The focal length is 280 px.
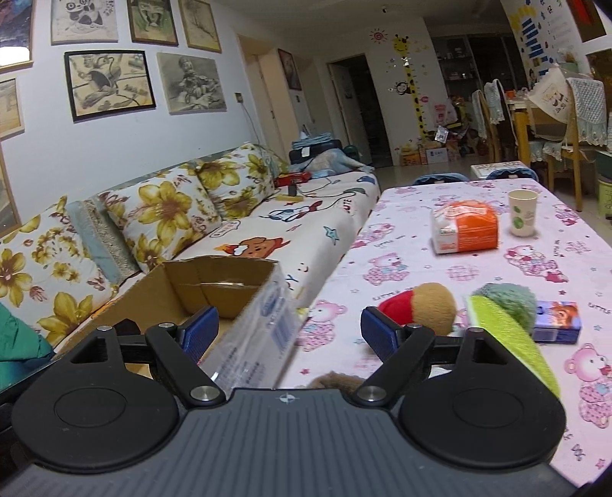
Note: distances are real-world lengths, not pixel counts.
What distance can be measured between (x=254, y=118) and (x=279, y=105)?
722 millimetres

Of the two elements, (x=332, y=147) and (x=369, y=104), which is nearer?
(x=332, y=147)

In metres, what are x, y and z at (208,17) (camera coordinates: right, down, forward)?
(-0.543, -1.493, 1.393)

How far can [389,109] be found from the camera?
9.876 feet

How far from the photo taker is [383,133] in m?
3.701

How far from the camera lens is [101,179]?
890mm

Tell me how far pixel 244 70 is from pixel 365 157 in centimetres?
252.6

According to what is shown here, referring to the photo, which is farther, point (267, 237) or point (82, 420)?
point (267, 237)

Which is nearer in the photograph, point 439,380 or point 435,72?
point 439,380

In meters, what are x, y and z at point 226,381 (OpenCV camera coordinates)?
(-0.043, 0.094, 0.172)

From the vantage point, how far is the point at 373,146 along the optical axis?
12.796 feet

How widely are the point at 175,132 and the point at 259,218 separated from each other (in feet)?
2.036

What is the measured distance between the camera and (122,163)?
38.26 inches

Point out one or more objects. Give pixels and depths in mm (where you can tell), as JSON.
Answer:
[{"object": "sofa", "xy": [268, 237]}, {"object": "pink bear-print cloth", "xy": [478, 268], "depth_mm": 313}, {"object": "grey-green fuzzy ball", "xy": [509, 304], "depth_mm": 160}, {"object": "lime green cloth", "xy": [513, 344]}, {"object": "paper cup", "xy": [522, 214], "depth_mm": 324}, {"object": "orange tissue pack", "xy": [465, 228], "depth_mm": 344}]

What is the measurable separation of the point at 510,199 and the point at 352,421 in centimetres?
44.9

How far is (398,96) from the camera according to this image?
2.888 meters

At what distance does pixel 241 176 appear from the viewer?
1.222 meters

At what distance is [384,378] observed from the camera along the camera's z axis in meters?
0.061
